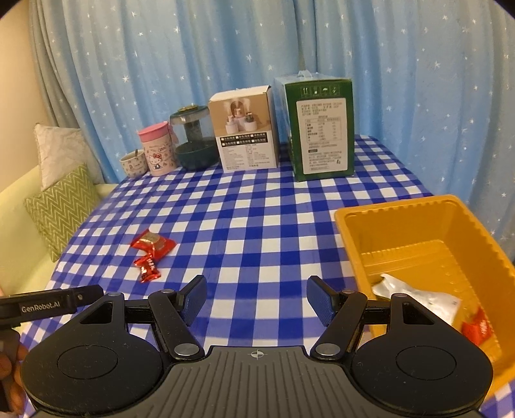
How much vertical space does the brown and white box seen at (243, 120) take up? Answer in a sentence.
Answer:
In this pose, the height of the brown and white box seen at (243, 120) is 17.6 cm.
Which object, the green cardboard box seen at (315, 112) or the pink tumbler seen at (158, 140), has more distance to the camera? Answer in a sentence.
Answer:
Of the green cardboard box seen at (315, 112) and the pink tumbler seen at (158, 140), the more remote from the camera is the pink tumbler.
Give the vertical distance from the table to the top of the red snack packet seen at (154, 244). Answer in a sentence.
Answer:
Measured up from the table, the highest point of the red snack packet seen at (154, 244) is at 2.8 cm.
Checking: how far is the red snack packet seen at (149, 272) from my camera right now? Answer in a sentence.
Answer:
The red snack packet seen at (149, 272) lies at roughly 33.7 cm from the camera.
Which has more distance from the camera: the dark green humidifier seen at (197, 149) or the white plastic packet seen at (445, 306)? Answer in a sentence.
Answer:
As for the white plastic packet seen at (445, 306) and the dark green humidifier seen at (197, 149), the farther away is the dark green humidifier.
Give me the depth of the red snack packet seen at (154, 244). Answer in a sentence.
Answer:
Seen from the camera, the red snack packet seen at (154, 244) lies at a depth of 36.2 cm.
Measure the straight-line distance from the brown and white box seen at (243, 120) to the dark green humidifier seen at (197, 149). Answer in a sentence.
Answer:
The 3D distance between the brown and white box seen at (243, 120) and the dark green humidifier seen at (197, 149) comes to 15.9 cm.
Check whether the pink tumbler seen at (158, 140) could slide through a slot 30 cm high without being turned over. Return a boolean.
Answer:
True
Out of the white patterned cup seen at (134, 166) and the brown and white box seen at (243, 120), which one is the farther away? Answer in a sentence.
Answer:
Comparing how far the white patterned cup seen at (134, 166) and the brown and white box seen at (243, 120) are from the camera, the farther is the white patterned cup.
